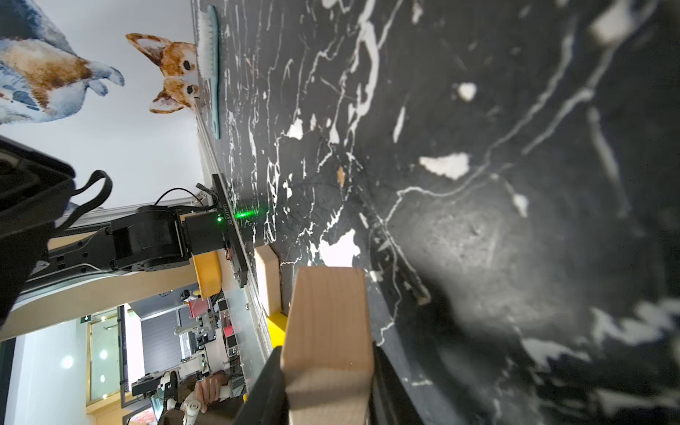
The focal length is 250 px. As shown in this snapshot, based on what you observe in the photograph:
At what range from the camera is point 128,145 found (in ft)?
1.789

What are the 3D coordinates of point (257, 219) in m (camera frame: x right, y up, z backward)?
(-0.090, -0.007, -0.265)

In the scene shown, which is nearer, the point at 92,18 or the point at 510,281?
the point at 510,281

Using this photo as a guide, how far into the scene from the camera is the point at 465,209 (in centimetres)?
6.9

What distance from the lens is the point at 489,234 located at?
6.5 cm

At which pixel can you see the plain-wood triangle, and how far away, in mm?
[328, 346], 75 mm

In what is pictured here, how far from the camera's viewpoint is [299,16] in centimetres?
12.3

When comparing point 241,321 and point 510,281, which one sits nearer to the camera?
point 510,281

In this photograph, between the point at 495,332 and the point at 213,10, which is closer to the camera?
the point at 495,332

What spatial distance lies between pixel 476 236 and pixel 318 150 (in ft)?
0.284

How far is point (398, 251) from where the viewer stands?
93 millimetres

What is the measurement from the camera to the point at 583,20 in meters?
0.046

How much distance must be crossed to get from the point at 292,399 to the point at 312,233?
88mm

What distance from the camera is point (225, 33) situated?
0.792 feet

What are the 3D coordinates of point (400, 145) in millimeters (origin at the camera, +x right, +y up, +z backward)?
(20, 21, -84)

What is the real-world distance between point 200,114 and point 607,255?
0.612m

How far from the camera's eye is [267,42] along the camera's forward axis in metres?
0.160

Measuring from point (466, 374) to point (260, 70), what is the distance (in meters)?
0.202
